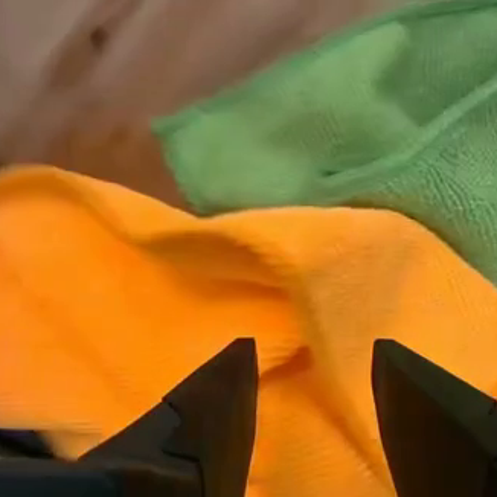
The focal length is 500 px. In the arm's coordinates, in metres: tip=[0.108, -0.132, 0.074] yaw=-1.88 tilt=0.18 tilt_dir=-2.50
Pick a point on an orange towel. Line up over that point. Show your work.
Orange towel: pixel (214, 322)
Going straight down, the gripper lands at: (267, 220)
Gap right in the picture ≈ -0.023 m
Gap up in the picture ≈ -0.017 m
Picture right, in the arm's axes = (cos(yaw), sin(yaw)) = (cos(-1.88), sin(-1.88)) = (-0.304, -0.953)
Picture up, in the arm's axes = (-sin(yaw), cos(yaw)) = (0.953, -0.304)
Move = gap right × picture right + gap up × picture up = -0.023 × (-0.304, -0.953) + (-0.017) × (0.953, -0.304) = (-0.009, 0.027) m
Target = tip + move = (0.108, -0.132) + (-0.009, 0.027) = (0.099, -0.105) m
Distance to move = √((-0.009)² + 0.027²) = 0.028 m
Lined up before the move (within 0.02 m)? 0.028 ≥ 0.02, so no
